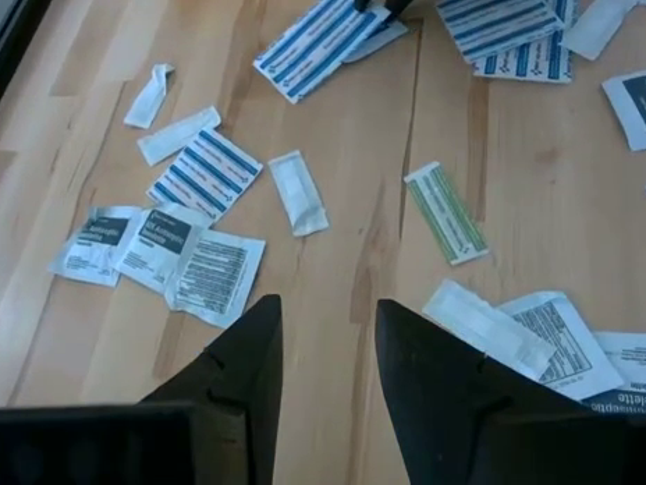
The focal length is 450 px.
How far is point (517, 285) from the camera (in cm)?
22.6
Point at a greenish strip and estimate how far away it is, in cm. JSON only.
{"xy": [450, 254], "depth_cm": 24.1}
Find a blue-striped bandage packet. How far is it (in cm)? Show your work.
Pixel: (212, 172)
Edge pixels: (183, 205), (234, 146)
Apparent size = sqrt((234 - 183)**2 + (205 - 146)**2) = 78 px
Real size ~ 5.2 cm
Distance from the camera = focal length * real size / apparent size = 450 * 5.2 / 78 = 30.0 cm
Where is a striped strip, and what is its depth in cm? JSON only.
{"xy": [298, 32], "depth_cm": 33.4}
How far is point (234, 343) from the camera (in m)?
0.079
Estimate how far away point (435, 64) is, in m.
0.292
